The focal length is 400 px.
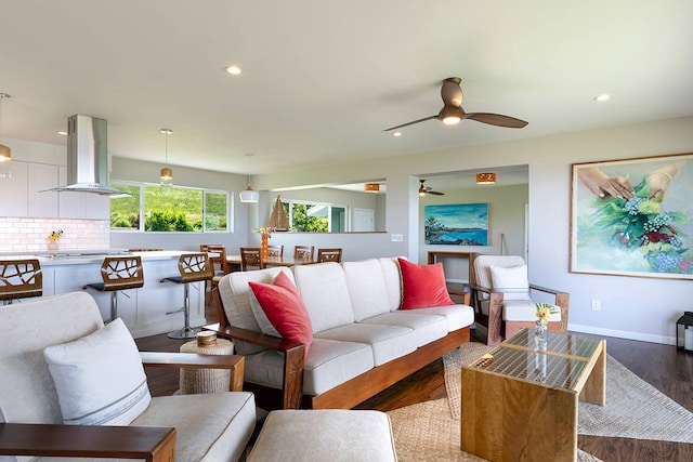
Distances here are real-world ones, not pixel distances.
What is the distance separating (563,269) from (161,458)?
4.91 meters

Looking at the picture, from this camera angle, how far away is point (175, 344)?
4.05 metres

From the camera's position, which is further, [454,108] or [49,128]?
[49,128]

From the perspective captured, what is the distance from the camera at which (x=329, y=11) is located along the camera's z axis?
2273mm

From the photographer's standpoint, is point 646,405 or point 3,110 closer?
point 646,405

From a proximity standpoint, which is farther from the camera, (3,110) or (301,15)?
(3,110)

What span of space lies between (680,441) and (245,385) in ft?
8.27

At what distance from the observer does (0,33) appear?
2535mm

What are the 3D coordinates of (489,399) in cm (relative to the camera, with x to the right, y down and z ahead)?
(75, 88, 206)

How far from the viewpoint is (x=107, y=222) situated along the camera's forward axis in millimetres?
6570

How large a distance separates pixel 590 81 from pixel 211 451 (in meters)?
3.74

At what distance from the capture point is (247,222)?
893cm

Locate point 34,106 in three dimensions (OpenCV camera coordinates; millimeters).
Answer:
(-3181, -1268, 4023)

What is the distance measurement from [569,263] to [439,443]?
137 inches

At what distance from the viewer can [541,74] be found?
3.16 metres

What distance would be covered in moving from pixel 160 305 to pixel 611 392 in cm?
450

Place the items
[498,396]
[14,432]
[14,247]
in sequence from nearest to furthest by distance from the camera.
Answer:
[14,432], [498,396], [14,247]

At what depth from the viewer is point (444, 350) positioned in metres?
3.41

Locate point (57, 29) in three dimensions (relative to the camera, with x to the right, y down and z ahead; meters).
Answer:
(-1.83, -1.27, 2.50)

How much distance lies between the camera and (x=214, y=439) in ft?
4.52

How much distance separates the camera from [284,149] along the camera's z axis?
20.0 feet

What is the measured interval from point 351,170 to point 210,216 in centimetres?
328

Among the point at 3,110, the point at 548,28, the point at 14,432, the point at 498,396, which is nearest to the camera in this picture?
the point at 14,432
